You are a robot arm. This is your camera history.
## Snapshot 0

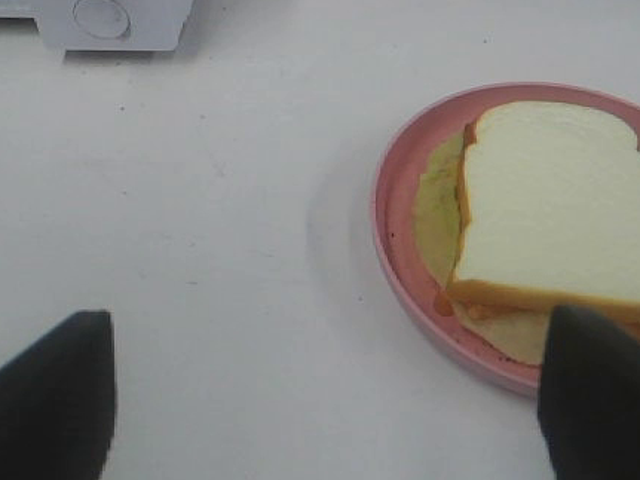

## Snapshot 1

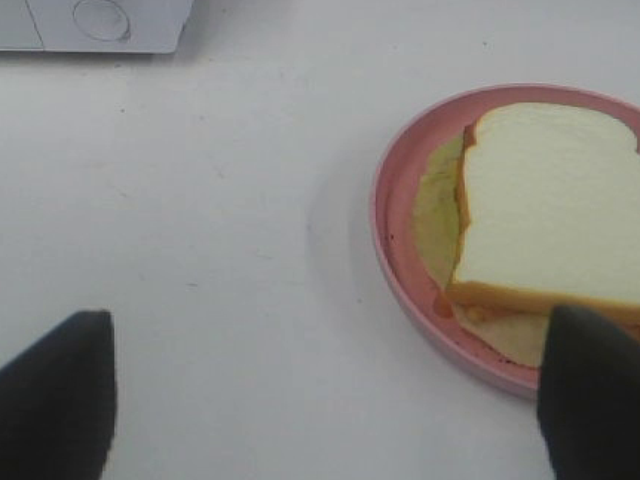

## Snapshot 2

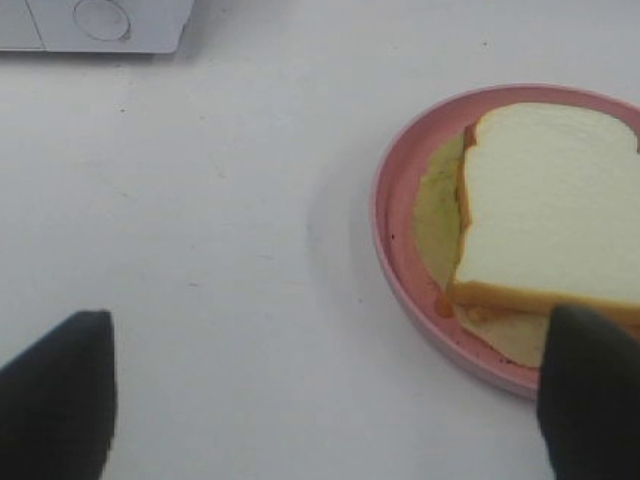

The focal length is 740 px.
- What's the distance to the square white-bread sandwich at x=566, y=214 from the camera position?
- 37.9 cm
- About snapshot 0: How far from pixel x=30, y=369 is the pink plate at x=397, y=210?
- 34.3 cm
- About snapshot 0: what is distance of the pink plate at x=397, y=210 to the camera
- 42.8 cm
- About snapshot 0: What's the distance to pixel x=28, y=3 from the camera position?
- 48.5 cm
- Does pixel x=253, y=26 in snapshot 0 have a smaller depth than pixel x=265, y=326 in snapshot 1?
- no
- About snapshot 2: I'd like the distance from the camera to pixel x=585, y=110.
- 42.2 cm
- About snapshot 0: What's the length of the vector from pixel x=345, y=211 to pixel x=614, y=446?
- 34.9 cm
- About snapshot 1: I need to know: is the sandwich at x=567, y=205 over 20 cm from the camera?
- yes
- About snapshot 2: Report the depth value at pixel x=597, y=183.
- 39.0 cm
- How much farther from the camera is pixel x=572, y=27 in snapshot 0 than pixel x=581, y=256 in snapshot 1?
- 18.3 cm
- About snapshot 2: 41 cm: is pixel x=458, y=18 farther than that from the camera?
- yes
